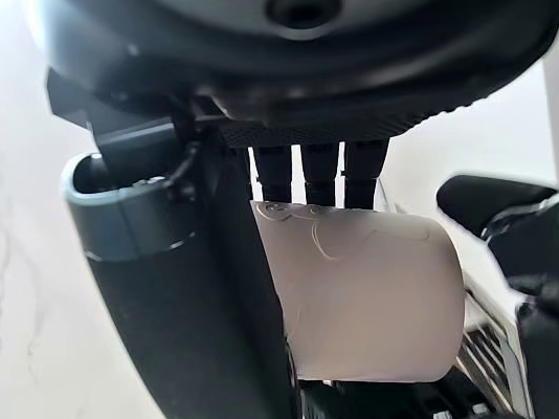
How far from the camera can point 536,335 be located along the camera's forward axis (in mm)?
78

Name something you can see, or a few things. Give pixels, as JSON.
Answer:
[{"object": "cup wall", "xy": [374, 298]}]

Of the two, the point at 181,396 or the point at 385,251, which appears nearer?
the point at 181,396

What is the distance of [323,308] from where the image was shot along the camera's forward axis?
104 mm

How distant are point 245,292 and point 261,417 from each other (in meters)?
0.039

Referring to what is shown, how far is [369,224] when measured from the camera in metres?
0.117

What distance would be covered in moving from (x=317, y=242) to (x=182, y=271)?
58 mm

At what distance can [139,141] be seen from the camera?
0.061 m

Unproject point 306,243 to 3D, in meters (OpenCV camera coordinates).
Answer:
(0.009, 0.012, 0.110)

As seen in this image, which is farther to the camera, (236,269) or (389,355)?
(389,355)

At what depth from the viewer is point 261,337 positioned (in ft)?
0.246

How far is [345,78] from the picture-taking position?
0.055 meters

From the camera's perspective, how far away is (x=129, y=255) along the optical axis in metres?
0.061

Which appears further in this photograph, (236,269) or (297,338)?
(297,338)

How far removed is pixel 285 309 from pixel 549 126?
0.248m

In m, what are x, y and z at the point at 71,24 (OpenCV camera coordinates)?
(-0.031, -0.028, 0.049)

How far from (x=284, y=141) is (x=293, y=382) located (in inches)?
2.78

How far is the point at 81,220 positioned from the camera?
60 mm
